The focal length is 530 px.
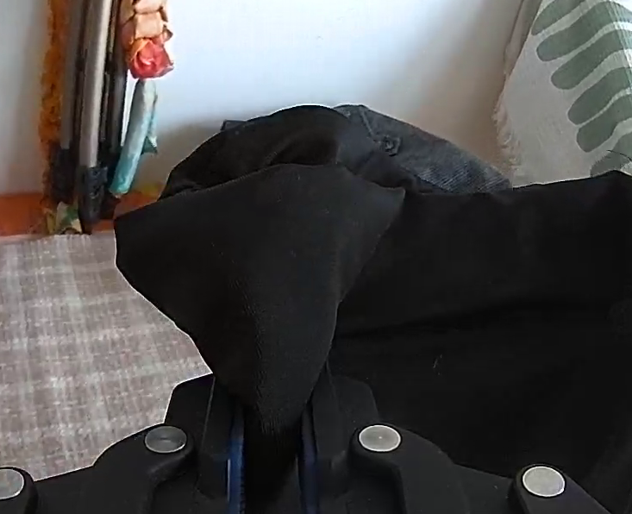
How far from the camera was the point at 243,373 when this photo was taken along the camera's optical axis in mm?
94

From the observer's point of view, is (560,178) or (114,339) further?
(560,178)

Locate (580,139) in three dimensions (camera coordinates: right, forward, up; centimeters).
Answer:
(34.2, 60.8, 14.1)

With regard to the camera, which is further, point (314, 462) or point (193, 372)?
point (193, 372)

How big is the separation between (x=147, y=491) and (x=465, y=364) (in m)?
0.110

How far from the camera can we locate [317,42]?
0.551 metres

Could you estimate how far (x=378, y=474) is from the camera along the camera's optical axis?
7.7 cm

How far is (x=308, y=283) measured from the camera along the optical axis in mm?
103

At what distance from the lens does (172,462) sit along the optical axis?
2.98 inches

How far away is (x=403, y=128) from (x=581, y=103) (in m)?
0.265

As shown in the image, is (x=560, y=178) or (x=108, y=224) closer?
(x=108, y=224)

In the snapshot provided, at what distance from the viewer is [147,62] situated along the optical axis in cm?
40.0

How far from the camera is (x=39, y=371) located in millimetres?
330

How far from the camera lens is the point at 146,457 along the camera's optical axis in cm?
7.6

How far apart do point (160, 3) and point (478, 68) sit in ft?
1.574

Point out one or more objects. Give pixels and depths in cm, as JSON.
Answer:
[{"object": "folded tripod", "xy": [102, 58], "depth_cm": 37.9}, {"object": "black pants", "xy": [498, 316], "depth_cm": 16.2}, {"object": "green striped pillow", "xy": [628, 75], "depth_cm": 55.1}]

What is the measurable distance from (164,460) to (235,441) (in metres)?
0.013

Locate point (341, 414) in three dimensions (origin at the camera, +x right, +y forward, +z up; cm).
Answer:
(0.5, 9.0, -2.8)
